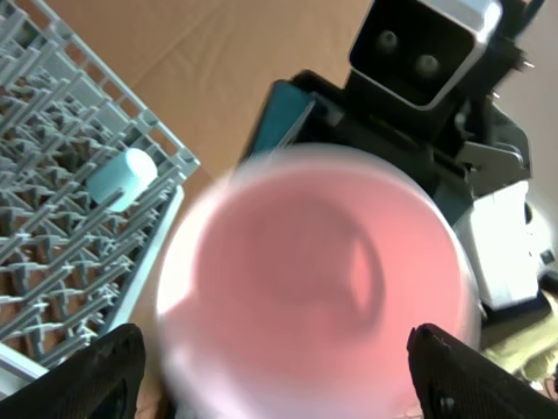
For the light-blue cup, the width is 6.5 cm.
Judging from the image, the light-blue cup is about 10.4 cm long.
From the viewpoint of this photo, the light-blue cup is 54.7 cm away.
